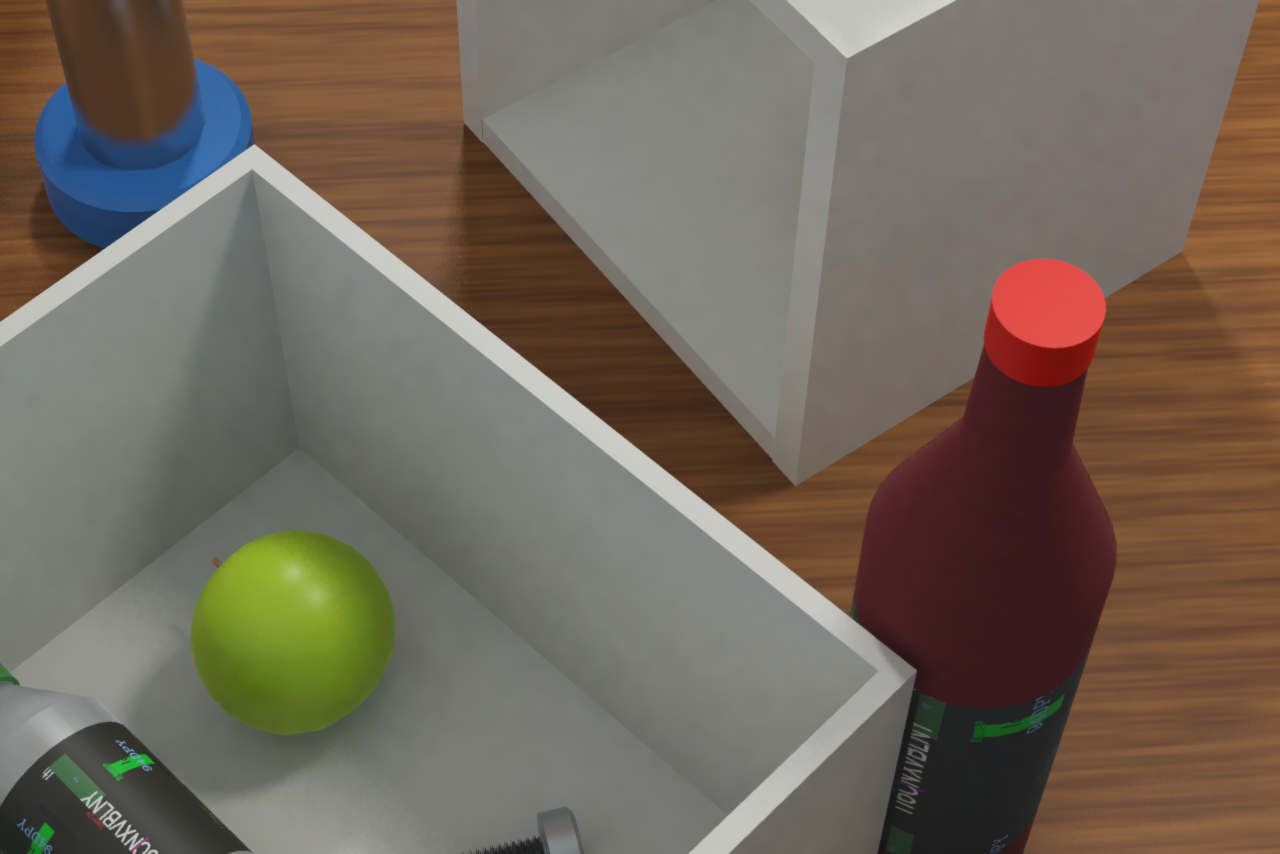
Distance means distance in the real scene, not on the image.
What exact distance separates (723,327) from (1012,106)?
18.2 centimetres

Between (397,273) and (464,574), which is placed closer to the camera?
(397,273)

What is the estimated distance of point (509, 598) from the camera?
0.91m

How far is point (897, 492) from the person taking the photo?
724mm

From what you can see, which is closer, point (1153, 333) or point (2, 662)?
point (2, 662)

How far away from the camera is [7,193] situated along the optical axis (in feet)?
3.46

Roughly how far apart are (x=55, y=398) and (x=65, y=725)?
0.11m

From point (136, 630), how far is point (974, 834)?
32.7cm

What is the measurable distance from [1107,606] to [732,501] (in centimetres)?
15.1

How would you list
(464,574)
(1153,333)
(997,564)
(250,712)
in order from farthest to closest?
(1153,333), (464,574), (250,712), (997,564)

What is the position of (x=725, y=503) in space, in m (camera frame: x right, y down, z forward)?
(0.034, 0.030, 0.966)

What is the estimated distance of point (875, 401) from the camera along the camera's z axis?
963 mm

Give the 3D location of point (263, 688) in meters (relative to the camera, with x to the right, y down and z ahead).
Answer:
(-0.131, 0.091, 0.850)

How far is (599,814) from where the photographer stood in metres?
0.88

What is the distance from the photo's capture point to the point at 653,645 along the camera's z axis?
838mm

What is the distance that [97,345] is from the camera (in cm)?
83.2

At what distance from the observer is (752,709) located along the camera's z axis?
81.1 centimetres
